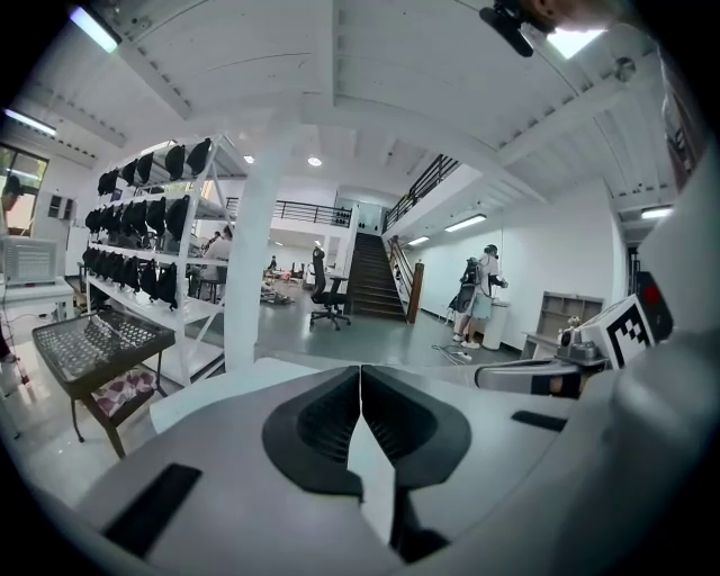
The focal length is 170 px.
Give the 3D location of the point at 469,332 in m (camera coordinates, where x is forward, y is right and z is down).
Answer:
(2.251, 1.682, 0.727)

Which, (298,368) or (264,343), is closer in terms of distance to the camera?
(298,368)

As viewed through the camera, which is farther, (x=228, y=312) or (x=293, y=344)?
(x=293, y=344)

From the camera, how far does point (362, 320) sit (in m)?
3.004

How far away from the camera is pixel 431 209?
307.4cm

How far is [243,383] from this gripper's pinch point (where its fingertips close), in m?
0.582

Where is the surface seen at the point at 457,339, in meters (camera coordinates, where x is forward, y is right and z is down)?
(2.327, 1.518, 0.842)

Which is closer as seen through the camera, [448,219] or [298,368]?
[298,368]

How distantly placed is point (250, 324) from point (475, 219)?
3.690m

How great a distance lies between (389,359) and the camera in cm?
161.7

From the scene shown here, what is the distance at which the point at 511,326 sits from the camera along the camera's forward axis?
7.141 ft

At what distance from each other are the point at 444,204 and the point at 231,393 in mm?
3528

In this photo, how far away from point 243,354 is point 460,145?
3011mm

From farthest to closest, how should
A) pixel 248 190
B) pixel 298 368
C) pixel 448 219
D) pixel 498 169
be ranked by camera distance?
pixel 448 219
pixel 498 169
pixel 248 190
pixel 298 368

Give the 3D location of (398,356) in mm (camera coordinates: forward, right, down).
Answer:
(1718, 434, 771)

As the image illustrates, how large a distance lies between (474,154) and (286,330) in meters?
3.020

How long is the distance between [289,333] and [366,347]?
35.67 inches

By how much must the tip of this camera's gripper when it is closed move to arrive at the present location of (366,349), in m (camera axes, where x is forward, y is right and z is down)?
(1.689, 0.078, 0.663)

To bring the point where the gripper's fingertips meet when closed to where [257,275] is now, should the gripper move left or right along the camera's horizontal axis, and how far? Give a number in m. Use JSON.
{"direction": "left", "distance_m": 0.871}

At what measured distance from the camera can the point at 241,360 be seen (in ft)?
4.149

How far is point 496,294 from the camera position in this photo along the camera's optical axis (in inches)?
101.67

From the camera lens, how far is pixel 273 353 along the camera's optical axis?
140.0cm

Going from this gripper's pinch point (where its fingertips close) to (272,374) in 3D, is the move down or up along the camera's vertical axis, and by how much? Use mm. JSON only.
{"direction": "down", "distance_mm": 277}

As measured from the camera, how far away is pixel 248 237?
1.188m

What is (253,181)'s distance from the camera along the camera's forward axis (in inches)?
45.05

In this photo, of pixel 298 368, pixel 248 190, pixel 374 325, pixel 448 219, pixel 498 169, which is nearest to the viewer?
pixel 298 368

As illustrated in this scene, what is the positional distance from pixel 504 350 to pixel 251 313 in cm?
341.6
